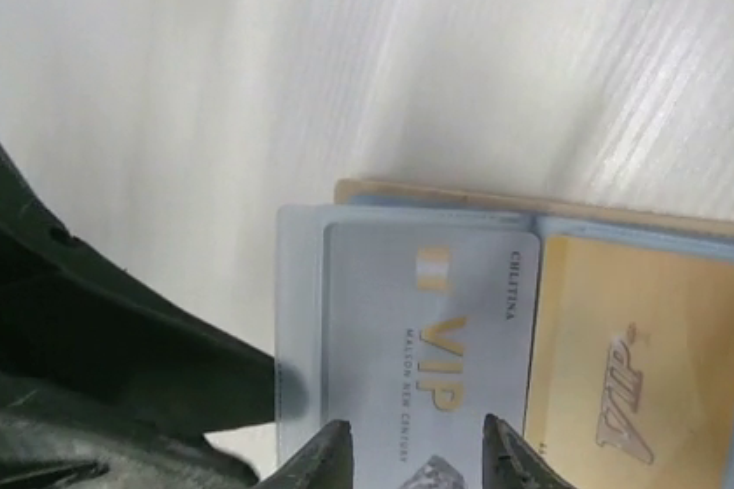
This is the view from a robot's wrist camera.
1. how far to the silver card at (422, 371) from the fingertips
Report lengths in centimetres.
4.0
2. How far is the gold card at (645, 379) from where the fingertips are in centimetres?
5.9
